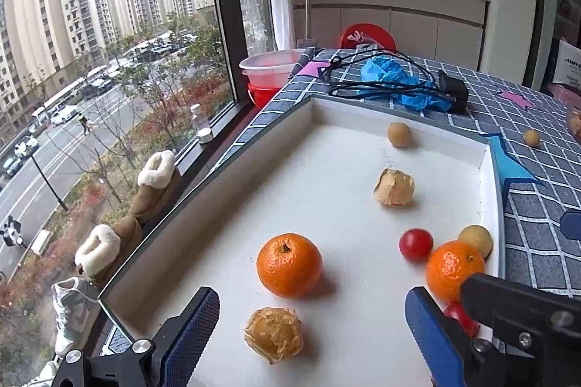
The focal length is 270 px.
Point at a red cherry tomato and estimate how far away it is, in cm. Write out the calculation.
Pixel: (416, 245)
Edges: (416, 228), (416, 261)
Size in the image = 261 - 228 = 33 px
Physical size ≈ 2.1 cm
Depth = focal length * physical size / size in the image = 270 * 2.1 / 33 = 17.2 cm
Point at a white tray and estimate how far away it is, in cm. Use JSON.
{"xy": [307, 176], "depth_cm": 23.2}
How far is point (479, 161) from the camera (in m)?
0.234
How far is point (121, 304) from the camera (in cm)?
13.2
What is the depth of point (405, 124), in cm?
24.7
